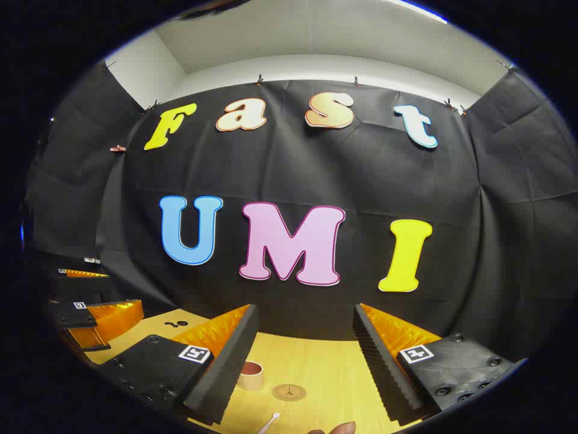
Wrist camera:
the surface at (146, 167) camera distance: 73 cm
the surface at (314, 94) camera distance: 79 cm
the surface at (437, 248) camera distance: 57 cm
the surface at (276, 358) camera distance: 50 cm
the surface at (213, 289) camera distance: 68 cm
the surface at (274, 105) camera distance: 78 cm
